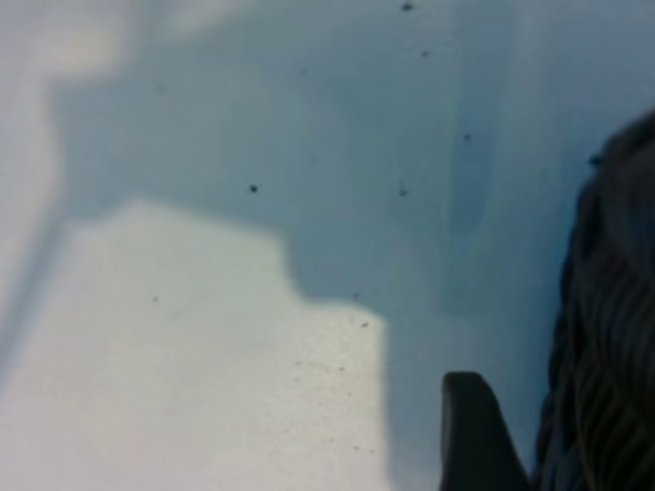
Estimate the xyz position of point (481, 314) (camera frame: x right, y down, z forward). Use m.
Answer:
(0.037, 0.021, 0.132)

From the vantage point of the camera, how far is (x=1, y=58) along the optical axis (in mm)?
114

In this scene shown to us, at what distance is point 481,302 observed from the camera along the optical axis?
132 millimetres

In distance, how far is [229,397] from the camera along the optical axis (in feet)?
0.44

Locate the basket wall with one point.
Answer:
(613,338)

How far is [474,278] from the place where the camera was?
0.13 m

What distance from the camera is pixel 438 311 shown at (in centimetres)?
13.2

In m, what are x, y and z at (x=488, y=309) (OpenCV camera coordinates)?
(0.039, 0.019, 0.132)

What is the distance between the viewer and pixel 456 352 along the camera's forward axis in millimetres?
135

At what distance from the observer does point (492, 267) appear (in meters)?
0.13

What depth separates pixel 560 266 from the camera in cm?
13.0
